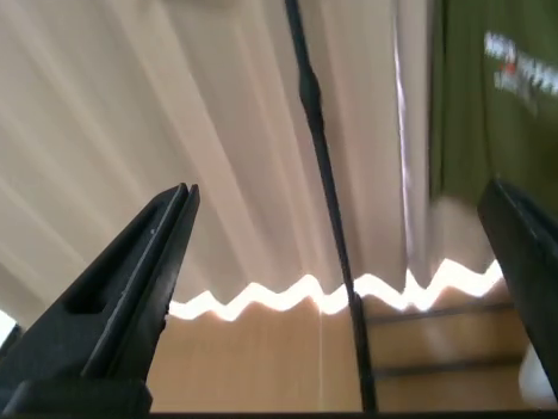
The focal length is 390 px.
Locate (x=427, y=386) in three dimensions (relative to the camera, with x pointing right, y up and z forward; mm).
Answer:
(398, -474, 1010)

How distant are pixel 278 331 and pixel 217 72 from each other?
0.836 meters

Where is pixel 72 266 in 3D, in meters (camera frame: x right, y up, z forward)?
(-0.663, -0.185, 1.303)

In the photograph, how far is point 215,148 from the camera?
888mm

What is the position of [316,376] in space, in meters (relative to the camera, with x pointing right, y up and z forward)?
(0.111, -0.486, 1.124)

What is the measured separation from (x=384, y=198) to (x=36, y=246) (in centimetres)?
104.6

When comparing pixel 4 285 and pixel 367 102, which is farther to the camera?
pixel 4 285

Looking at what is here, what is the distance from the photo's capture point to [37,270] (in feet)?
4.396

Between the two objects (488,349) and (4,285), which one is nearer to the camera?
(488,349)

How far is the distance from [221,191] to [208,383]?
62.6cm

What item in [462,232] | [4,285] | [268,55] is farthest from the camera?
[4,285]

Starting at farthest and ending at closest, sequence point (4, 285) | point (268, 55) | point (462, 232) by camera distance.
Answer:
point (4, 285) > point (462, 232) > point (268, 55)

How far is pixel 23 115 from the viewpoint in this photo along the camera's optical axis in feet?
2.891

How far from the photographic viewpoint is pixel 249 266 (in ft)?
3.951

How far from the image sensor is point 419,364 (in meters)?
1.052

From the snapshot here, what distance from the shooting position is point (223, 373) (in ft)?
3.995

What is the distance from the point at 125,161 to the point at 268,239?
41.5cm

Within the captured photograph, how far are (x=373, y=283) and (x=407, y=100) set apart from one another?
2.059ft

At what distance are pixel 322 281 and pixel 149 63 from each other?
30.16 inches

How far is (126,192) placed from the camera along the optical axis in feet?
3.343

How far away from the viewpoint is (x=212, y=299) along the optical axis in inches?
53.50

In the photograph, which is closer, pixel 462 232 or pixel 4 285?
pixel 462 232

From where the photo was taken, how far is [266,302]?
1331mm
